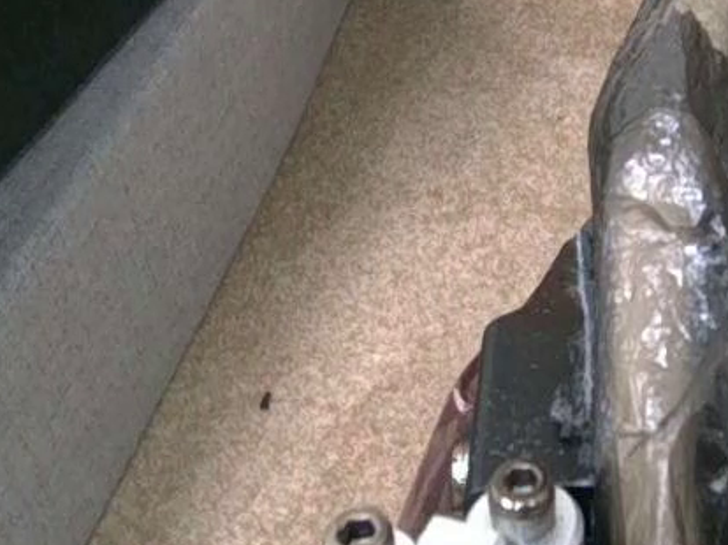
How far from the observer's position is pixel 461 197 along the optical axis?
735 mm

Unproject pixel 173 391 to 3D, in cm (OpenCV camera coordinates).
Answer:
(-13.5, 6.5, 68.1)

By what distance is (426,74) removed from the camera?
82.3 centimetres

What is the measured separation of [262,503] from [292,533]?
0.094 ft

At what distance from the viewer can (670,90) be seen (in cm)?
11.8

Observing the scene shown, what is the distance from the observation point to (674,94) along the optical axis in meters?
0.118

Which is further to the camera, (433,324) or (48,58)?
(433,324)

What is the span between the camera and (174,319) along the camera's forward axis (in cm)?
67.2

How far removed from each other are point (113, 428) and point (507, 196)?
32.9 centimetres

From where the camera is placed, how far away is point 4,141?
52.4cm

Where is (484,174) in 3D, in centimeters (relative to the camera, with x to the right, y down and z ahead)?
(10.7, -6.4, 74.6)

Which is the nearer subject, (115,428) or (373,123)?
(115,428)

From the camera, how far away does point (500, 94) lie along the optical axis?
0.796 m

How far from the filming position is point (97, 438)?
613 millimetres

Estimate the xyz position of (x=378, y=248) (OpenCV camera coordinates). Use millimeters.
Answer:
(15, -15, 722)

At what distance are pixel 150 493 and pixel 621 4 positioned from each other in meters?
0.549

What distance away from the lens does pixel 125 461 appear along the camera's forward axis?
2.129 feet

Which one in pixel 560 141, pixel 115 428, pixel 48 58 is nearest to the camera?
pixel 48 58

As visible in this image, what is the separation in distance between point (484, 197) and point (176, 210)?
246mm

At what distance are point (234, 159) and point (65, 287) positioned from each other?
185 millimetres

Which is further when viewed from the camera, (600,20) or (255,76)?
(600,20)

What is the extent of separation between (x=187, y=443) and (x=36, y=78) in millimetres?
222

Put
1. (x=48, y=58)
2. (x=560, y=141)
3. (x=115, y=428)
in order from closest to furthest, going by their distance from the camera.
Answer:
(x=48, y=58)
(x=115, y=428)
(x=560, y=141)
